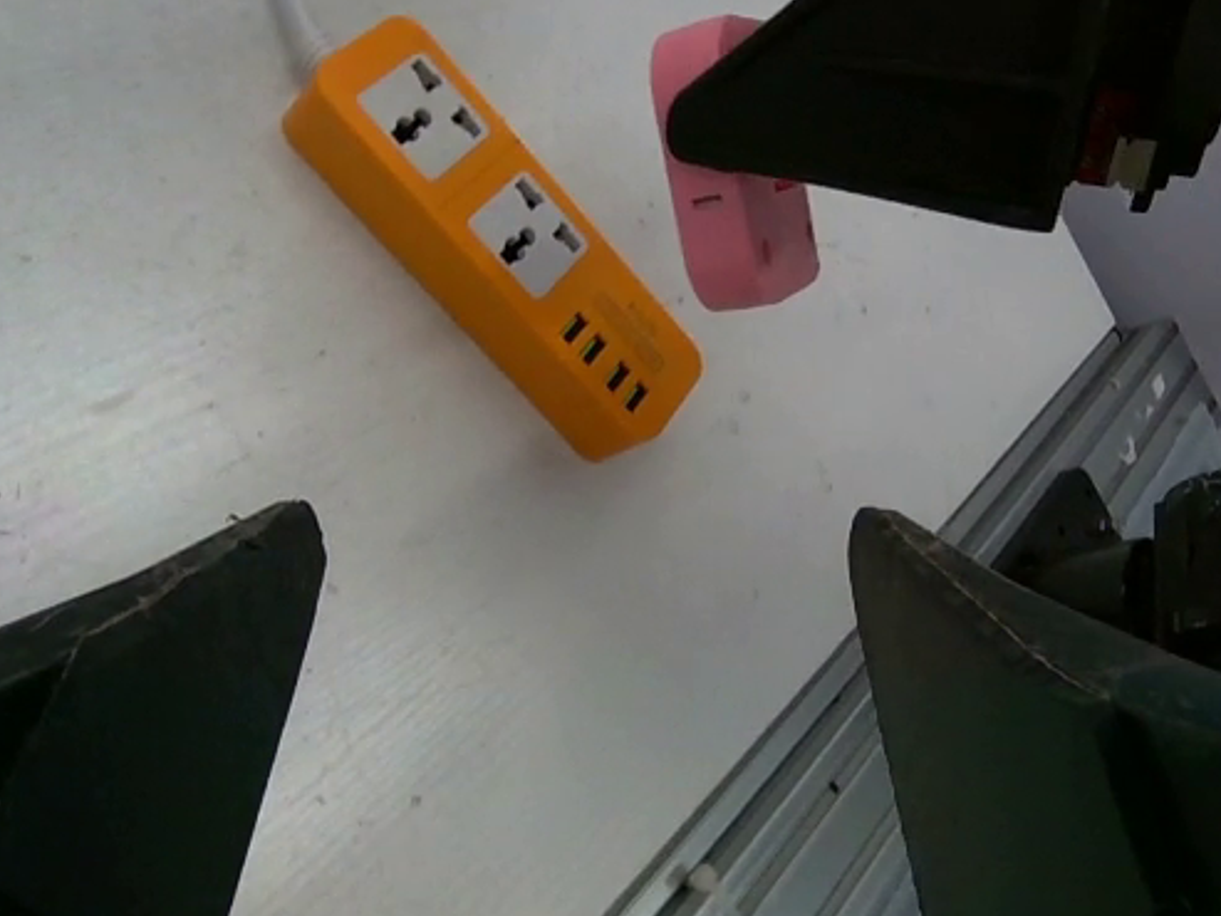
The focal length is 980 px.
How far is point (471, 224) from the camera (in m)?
0.307
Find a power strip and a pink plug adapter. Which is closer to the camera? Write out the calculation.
Power strip: pixel (395, 127), depth ~ 30.0 cm
Pink plug adapter: pixel (746, 236), depth ~ 21.3 cm
Compare the depths: 21.3 < 30.0
Closer to the camera: pink plug adapter
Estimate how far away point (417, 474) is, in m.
0.309
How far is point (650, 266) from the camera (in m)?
0.392
